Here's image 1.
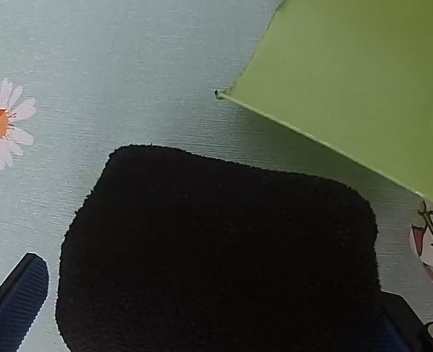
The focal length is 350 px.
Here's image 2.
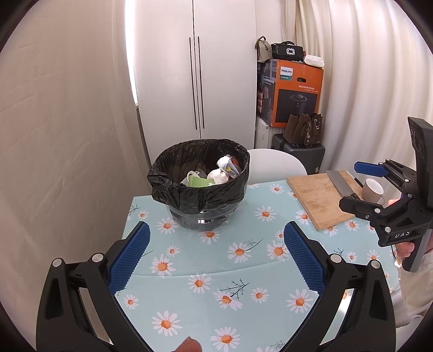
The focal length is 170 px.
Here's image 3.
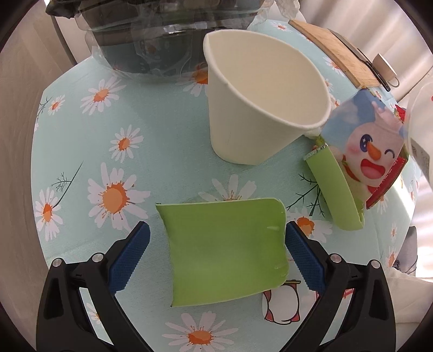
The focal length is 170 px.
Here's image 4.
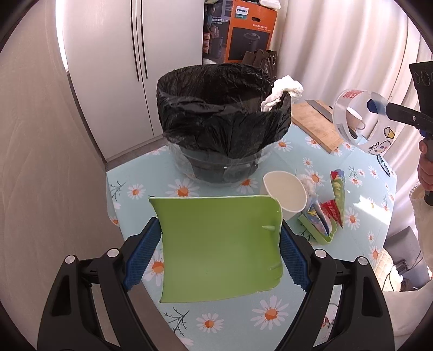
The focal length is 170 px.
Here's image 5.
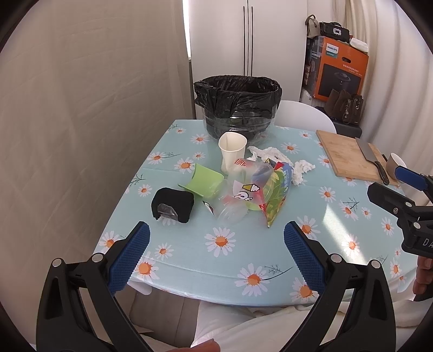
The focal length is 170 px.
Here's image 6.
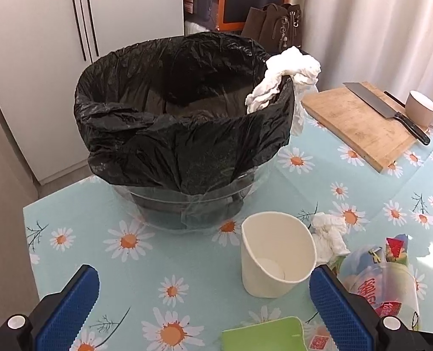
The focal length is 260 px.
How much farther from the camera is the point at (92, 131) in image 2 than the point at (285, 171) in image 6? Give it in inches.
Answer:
6.0
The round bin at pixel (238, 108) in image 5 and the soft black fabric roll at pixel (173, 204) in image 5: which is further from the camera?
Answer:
round bin
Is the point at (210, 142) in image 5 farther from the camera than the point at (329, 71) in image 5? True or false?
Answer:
false
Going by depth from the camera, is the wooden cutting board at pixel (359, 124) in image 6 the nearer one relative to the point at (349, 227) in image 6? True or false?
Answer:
false
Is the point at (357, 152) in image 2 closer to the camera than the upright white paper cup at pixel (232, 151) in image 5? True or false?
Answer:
false
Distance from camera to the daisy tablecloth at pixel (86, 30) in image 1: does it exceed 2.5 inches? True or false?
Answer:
true
